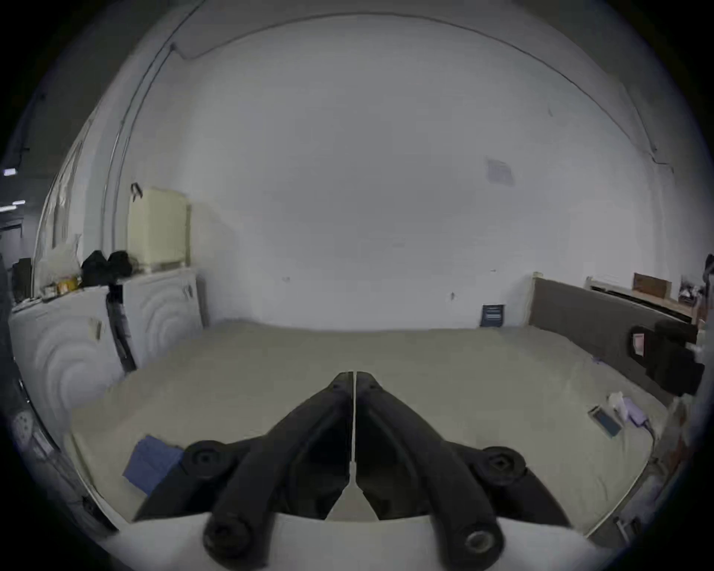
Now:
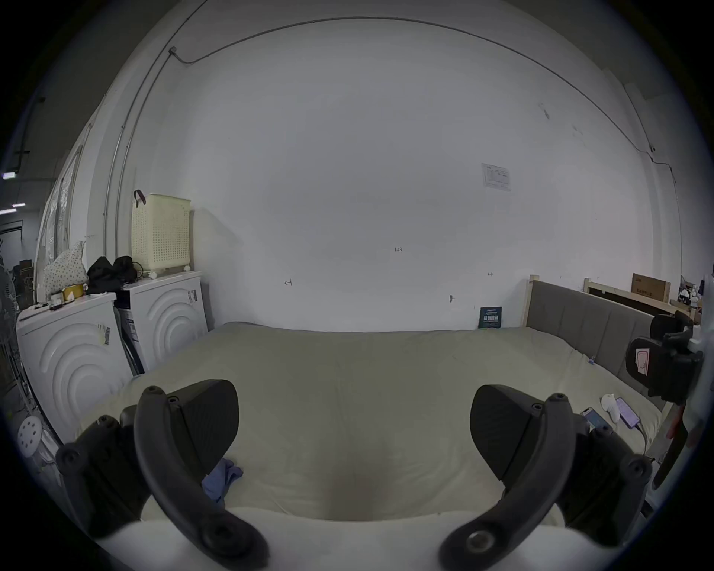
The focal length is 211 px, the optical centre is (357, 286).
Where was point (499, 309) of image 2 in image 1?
[501, 307]
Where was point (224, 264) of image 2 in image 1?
[220, 259]
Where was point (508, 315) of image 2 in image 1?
[511, 313]
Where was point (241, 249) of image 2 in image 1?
[238, 245]
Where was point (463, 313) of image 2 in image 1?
[465, 311]
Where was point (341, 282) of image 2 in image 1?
[340, 279]
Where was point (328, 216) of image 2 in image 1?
[327, 211]
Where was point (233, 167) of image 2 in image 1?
[231, 162]
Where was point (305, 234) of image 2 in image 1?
[304, 229]
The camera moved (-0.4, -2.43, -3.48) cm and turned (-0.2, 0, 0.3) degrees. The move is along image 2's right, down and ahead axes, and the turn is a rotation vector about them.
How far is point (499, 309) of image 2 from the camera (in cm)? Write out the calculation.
In image 1: (501, 307)
Lens distortion: too large to triangulate
Estimated depth: about 119.5 cm
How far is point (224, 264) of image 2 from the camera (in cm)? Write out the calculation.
In image 1: (220, 259)
Lens distortion: too large to triangulate
Estimated depth: about 120.7 cm
